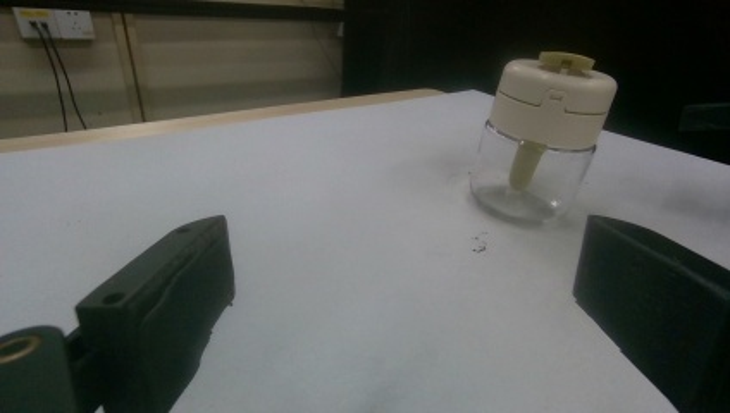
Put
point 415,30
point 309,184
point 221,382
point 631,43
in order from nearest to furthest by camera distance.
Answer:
1. point 221,382
2. point 309,184
3. point 631,43
4. point 415,30

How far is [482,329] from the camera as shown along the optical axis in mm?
198

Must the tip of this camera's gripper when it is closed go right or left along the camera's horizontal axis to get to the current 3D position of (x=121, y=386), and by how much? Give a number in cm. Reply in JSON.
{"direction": "left", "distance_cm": 4.9}

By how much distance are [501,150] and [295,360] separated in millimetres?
206

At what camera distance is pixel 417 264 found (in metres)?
0.239

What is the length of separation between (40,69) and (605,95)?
1451 mm

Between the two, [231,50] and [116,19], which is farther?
[231,50]

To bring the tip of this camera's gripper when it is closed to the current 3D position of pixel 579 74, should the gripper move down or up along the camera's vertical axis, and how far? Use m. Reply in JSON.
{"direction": "up", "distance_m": 0.096}

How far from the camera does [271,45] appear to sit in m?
1.558

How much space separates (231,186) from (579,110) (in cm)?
26.0

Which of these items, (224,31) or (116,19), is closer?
(116,19)

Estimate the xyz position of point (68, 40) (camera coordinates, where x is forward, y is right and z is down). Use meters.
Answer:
(1.116, -0.892, -0.500)

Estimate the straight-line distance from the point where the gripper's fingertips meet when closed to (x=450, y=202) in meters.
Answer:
0.212

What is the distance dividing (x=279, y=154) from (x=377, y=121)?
167mm

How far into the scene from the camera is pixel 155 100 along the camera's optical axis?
4.480 ft

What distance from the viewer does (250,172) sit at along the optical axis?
0.325 m

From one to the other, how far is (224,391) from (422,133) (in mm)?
375

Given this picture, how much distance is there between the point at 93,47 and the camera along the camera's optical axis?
1166 mm

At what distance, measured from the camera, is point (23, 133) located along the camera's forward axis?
1146 millimetres

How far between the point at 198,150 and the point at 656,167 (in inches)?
20.45

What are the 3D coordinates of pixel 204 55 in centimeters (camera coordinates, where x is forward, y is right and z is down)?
(140.7, -60.5, -57.0)

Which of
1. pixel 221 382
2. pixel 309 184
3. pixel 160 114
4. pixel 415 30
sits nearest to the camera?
pixel 221 382

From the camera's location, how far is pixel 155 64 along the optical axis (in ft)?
4.294

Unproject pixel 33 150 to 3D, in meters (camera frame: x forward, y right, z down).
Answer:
(0.321, -0.287, -0.048)

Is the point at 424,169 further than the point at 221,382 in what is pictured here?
Yes

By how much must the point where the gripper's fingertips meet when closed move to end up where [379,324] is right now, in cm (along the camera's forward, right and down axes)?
(8.1, -0.2, 5.5)

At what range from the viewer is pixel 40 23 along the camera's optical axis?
1049 millimetres
